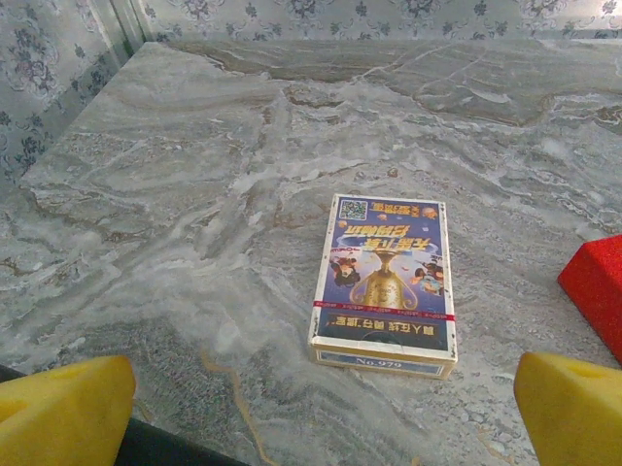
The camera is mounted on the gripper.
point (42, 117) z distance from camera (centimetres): 34
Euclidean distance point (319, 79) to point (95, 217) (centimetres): 21
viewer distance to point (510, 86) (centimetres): 30
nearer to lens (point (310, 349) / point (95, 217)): point (310, 349)
